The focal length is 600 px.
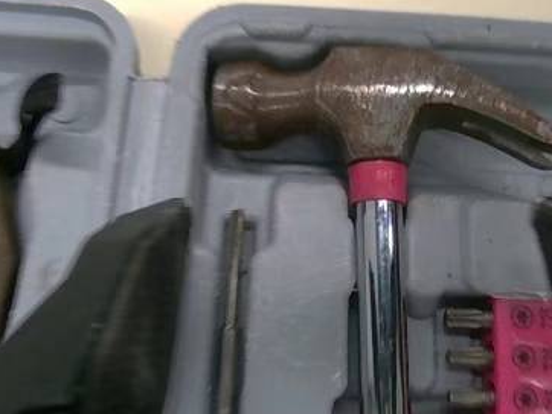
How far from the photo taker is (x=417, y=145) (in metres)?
0.13

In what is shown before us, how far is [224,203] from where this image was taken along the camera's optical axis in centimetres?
13.4

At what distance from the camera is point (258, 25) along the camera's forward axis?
0.456 feet

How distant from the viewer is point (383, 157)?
0.13 metres

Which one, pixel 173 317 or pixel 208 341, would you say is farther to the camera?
pixel 208 341

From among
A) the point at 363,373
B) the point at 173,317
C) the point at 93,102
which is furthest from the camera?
the point at 93,102

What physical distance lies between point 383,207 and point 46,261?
2.85 inches

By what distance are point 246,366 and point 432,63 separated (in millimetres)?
75

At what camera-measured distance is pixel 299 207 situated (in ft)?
0.44

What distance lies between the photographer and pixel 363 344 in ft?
0.41

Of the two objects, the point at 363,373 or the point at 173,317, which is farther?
the point at 363,373

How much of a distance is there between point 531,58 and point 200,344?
100mm

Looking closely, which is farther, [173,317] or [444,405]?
[444,405]

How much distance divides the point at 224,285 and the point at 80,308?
0.203ft

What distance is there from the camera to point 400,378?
0.396 feet

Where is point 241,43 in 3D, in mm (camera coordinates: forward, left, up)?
(139, 8, 38)

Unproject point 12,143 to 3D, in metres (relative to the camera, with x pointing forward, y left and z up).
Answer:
(0.138, 0.059, 0.014)

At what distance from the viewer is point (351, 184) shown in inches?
5.18

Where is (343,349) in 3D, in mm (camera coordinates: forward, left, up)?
(125, -14, -29)

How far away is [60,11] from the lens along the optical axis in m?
0.14

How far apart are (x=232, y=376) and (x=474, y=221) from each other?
0.201 ft

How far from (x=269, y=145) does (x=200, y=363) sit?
4.9 centimetres

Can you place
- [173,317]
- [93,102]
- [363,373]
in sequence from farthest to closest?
[93,102] > [363,373] > [173,317]
